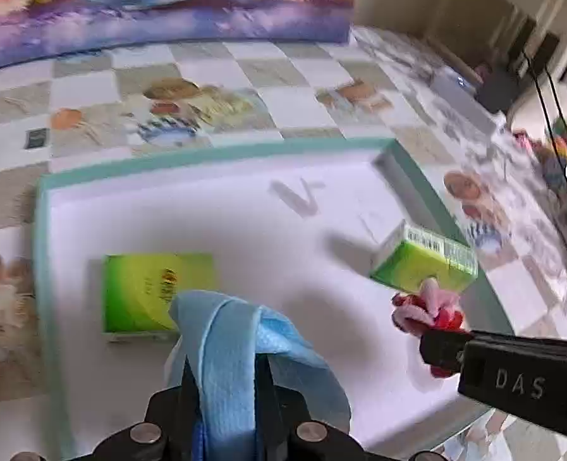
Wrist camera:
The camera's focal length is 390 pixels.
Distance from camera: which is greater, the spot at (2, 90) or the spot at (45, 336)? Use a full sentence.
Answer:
Comparing the spot at (45, 336) and the spot at (2, 90), the more distant object is the spot at (2, 90).
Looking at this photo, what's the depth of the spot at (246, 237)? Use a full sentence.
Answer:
From the viewpoint of this photo, the spot at (246, 237) is 26.4 cm away.
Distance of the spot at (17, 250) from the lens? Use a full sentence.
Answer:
The z-distance from the camera to the spot at (17, 250) is 21.3 cm.
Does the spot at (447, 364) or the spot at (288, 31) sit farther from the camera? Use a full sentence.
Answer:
Comparing the spot at (288, 31) and the spot at (447, 364), the more distant object is the spot at (288, 31).
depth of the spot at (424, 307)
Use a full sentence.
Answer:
From where the picture was taken, the spot at (424, 307) is about 19.3 cm away.
